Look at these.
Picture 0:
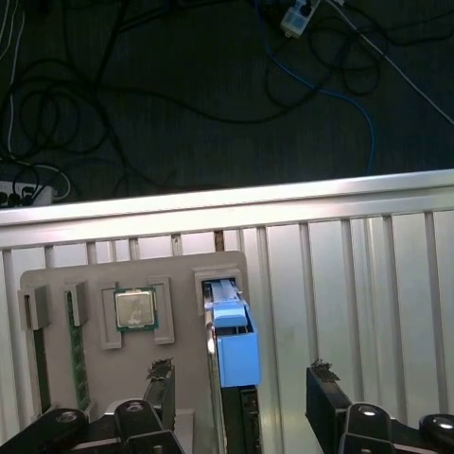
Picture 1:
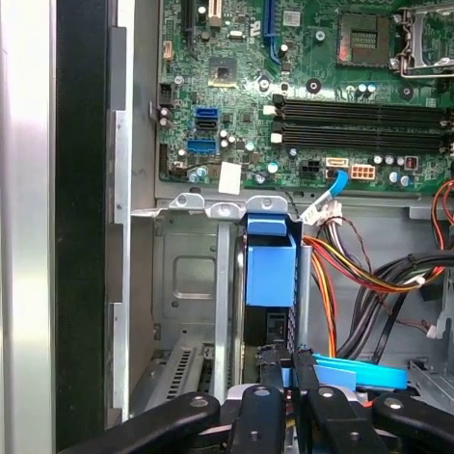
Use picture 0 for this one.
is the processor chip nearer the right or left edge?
left
